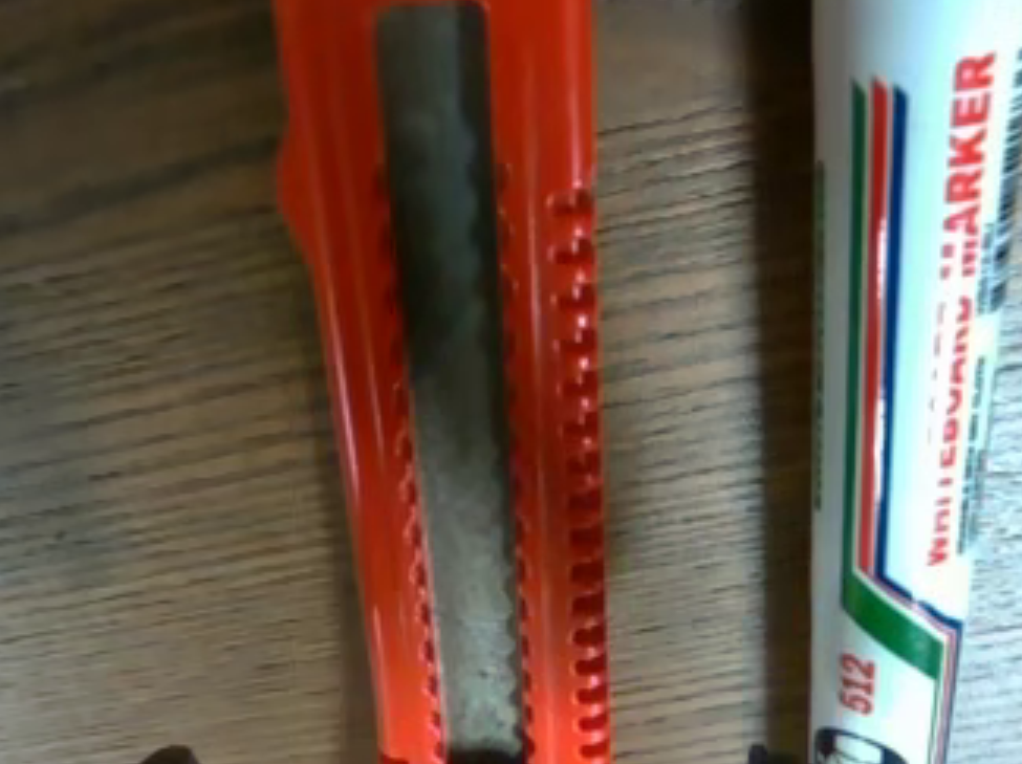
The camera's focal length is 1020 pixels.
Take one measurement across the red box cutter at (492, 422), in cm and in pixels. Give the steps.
Real size ≈ 2.4 cm
Edge pixels: (337, 428), (598, 419)
Size in the image = √((598 − 337)² + (428 − 419)²) = 261 px
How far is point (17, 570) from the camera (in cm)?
11.3
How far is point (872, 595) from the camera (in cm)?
9.7
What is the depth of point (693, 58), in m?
0.088
